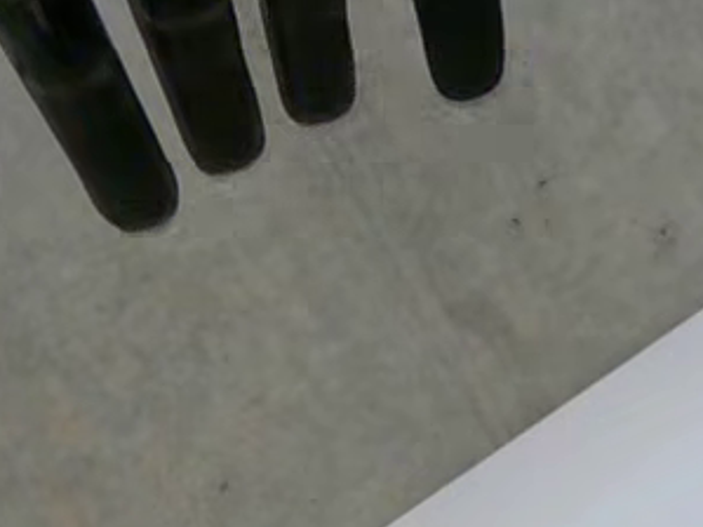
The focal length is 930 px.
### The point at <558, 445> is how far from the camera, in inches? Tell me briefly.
The range from the camera to the point at <558, 445> is 26.5 inches.

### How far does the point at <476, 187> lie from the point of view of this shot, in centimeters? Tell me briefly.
Looking through the camera, the point at <476, 187> is about 74.7 centimeters away.

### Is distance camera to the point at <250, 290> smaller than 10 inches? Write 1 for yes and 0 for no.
0

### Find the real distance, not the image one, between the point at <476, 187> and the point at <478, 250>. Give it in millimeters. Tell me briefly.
The estimated distance from the point at <478, 250> to the point at <476, 187> is 51 millimeters.

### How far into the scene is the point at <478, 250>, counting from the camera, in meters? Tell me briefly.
Relative to the camera, the point at <478, 250> sits at a depth of 0.747 meters.

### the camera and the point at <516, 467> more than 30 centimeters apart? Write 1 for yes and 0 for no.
1

